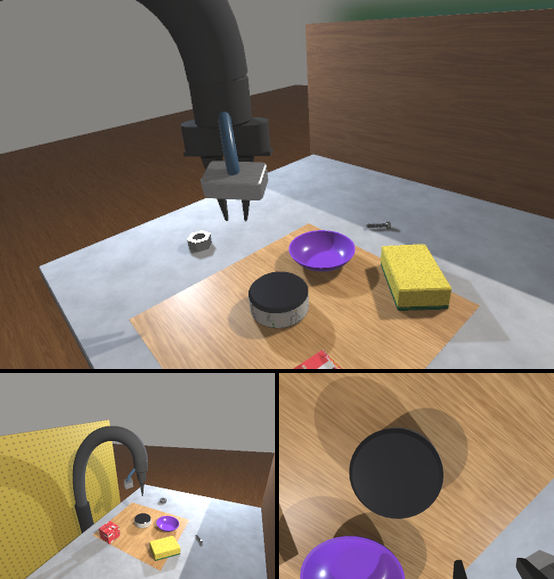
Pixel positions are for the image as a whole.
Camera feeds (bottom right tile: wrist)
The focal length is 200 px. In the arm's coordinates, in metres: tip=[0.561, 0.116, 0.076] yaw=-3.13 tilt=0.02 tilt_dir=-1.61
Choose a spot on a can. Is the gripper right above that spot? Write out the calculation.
Can: pixel (396, 472)
Going straight down, the gripper lands at: (448, 477)
Gap right in the image ≈ -0.051 m
Gap up in the image ≈ 0.015 m
Image right, in the arm's axes = (cos(yaw), sin(yaw)) = (cos(-3.13), sin(-3.13)) = (-1.000, -0.012)
Image up, in the arm's axes = (-sin(yaw), cos(yaw)) = (0.012, -1.000)
Move = gap right × image right + gap up × image up = -0.051 × (-1.000, -0.012) + 0.015 × (0.012, -1.000) = (0.051, -0.014) m
New position = tip + move = (0.561, 0.116) + (0.051, -0.014) = (0.612, 0.102) m
Length of the move = √(0.051² + (-0.014)²) = 0.053 m
Lined up (within 0.02 m)? 0.053 ≥ 0.02, so no
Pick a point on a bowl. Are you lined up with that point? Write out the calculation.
Bowl: pixel (351, 560)
Going straight down, the gripper lands at: (448, 477)
Gap right in the image ≈ -0.113 m
Gap up in the image ≈ -0.097 m
Image right, in the arm's axes = (cos(yaw), sin(yaw)) = (cos(-3.13), sin(-3.13)) = (-1.000, -0.012)
Image up, in the arm's axes = (-sin(yaw), cos(yaw)) = (0.012, -1.000)
Move = gap right × image right + gap up × image up = -0.113 × (-1.000, -0.012) + (-0.097) × (0.012, -1.000) = (0.112, 0.098) m
New position = tip + move = (0.561, 0.116) + (0.112, 0.098) = (0.673, 0.214) m
Length of the move = √(0.112² + 0.098²) = 0.149 m
Lined up (within 0.02 m)? 0.149 ≥ 0.02, so no
